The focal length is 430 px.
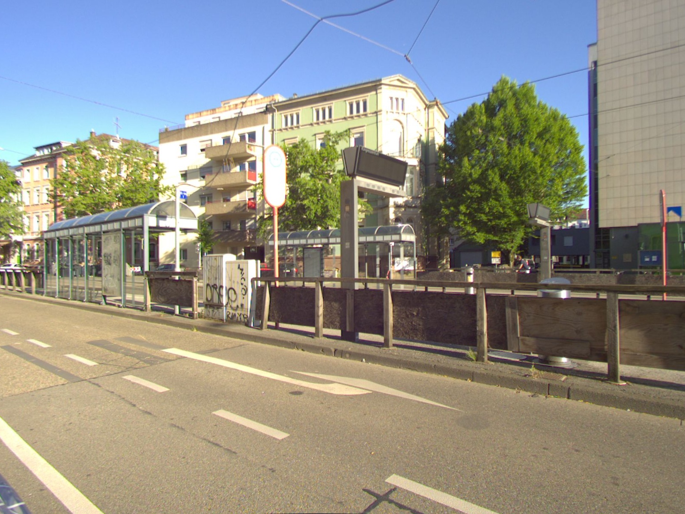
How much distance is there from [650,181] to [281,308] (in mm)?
35091

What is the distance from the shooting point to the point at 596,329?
491cm

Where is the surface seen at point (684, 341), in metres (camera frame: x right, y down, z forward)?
(3.39, 0.81, 4.43)

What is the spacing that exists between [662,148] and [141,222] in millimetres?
36404

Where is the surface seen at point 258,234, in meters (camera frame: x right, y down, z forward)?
(-8.13, -2.08, 40.82)

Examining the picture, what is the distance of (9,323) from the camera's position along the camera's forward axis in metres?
10.1

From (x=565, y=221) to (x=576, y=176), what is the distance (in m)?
3.37

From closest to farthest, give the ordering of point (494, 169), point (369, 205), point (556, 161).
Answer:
point (494, 169)
point (556, 161)
point (369, 205)

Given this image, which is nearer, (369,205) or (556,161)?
(556,161)

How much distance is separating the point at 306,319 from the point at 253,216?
114ft

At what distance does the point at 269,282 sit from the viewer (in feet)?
27.1

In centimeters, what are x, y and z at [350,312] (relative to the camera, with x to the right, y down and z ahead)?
(12, 88, 700)

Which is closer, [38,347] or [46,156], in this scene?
[38,347]

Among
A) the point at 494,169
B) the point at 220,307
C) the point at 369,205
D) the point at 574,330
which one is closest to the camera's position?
the point at 574,330

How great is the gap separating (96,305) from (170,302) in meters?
4.63

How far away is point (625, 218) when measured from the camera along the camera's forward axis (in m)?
33.8

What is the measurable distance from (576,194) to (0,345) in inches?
1460

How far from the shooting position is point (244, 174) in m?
39.8

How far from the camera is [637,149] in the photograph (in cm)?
3344

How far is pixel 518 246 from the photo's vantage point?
34.1 metres

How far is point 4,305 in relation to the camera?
14643 mm

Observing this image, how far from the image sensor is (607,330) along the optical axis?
4826 mm

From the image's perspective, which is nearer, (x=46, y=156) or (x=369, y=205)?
(x=369, y=205)
